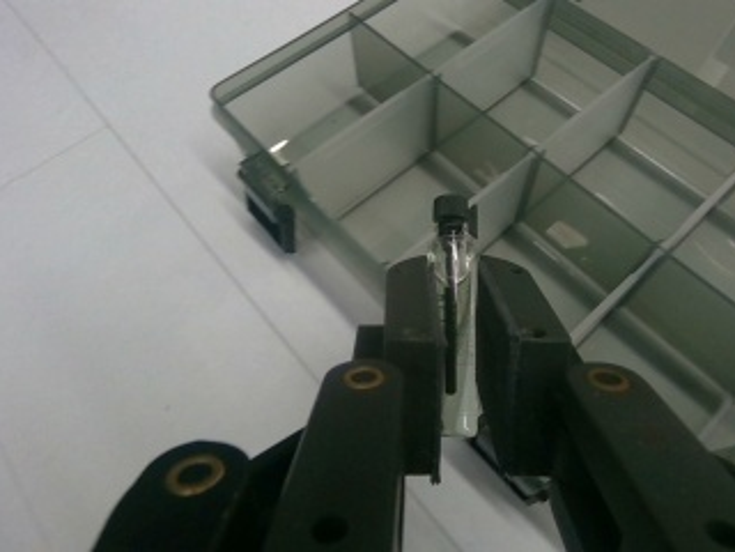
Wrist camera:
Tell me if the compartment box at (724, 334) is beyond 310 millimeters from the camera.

no

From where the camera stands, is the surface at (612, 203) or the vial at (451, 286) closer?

the vial at (451, 286)

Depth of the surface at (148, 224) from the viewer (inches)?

8.2 inches

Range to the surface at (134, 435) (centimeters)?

17.2 centimeters

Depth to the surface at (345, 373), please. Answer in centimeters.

7.0 centimeters

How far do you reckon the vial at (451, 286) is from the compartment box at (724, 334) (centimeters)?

10.1 centimeters

